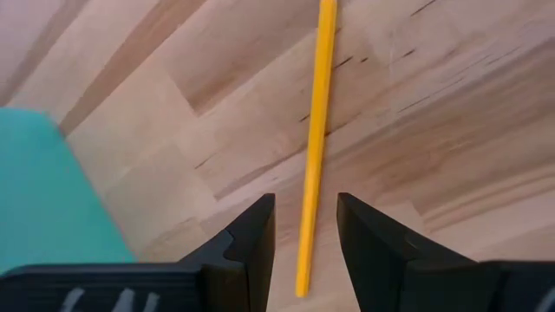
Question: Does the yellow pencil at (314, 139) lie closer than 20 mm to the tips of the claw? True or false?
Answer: False.

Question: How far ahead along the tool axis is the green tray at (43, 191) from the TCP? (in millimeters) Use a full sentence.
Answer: The approach-axis offset between the TCP and the green tray at (43, 191) is 59 mm.

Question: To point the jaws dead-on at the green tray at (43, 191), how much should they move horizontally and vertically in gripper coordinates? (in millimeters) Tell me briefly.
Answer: It's 160 mm to the left and 25 mm down.

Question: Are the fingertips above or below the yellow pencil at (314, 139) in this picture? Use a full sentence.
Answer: The fingertips appear below the yellow pencil at (314, 139) in the picture.

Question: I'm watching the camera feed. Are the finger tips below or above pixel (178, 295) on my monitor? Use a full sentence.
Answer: The finger tips appear above pixel (178, 295) in the image.

